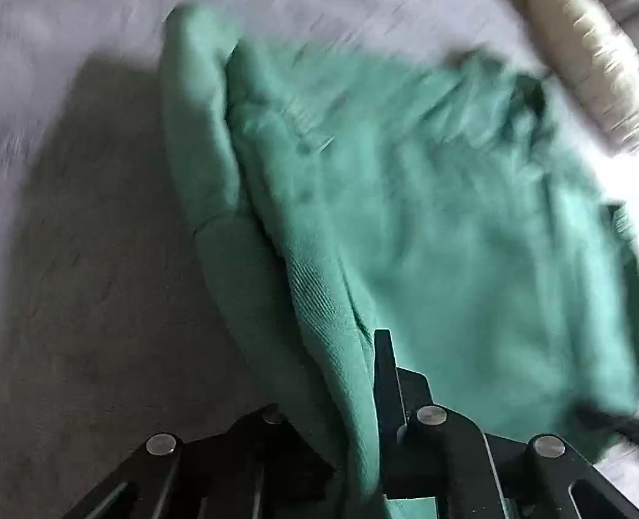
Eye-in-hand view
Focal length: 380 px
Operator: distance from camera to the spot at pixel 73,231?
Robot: 10.7 centimetres.
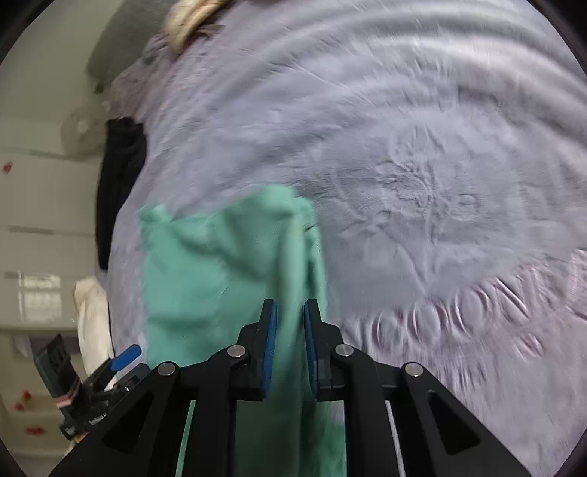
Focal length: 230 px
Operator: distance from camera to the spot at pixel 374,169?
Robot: 13.7 centimetres.
